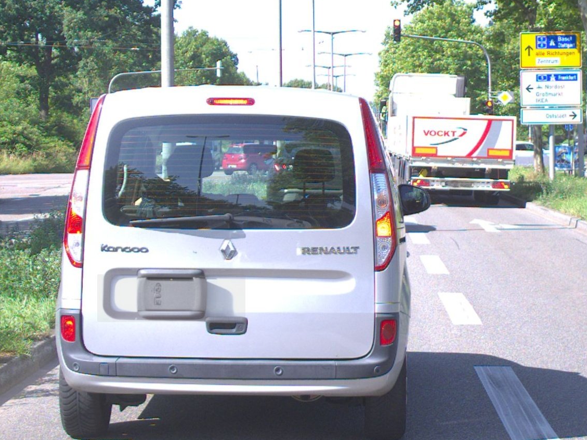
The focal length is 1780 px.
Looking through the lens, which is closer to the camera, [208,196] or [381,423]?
[381,423]

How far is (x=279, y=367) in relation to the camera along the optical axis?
8047mm

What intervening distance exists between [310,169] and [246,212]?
5.89 feet

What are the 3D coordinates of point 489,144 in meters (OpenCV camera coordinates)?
(4.67, -1.79, 42.35)

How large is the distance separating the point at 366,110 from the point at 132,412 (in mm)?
1796

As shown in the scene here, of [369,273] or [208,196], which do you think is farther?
[208,196]

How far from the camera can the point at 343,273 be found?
26.5 feet

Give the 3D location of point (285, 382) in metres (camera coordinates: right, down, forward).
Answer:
(-0.03, 0.72, 8.01)

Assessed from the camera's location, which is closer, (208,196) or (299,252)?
(299,252)

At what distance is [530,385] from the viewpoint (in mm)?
11148

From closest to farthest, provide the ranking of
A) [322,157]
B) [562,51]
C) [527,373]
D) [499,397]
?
[322,157] → [499,397] → [527,373] → [562,51]

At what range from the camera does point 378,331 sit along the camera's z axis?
8.05m

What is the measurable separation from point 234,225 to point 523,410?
109 inches

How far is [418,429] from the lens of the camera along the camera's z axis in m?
8.26

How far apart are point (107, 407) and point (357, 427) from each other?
1290 millimetres

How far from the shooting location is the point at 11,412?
9.97m

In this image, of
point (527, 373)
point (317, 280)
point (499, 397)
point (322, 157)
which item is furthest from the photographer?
point (527, 373)

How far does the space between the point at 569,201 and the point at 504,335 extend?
81.5ft

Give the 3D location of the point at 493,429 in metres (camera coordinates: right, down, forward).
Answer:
(1.06, 1.10, 9.44)

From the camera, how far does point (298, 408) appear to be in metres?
8.03

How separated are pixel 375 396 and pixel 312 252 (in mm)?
704

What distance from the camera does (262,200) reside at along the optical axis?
816 centimetres

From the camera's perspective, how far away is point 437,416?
32.6 feet
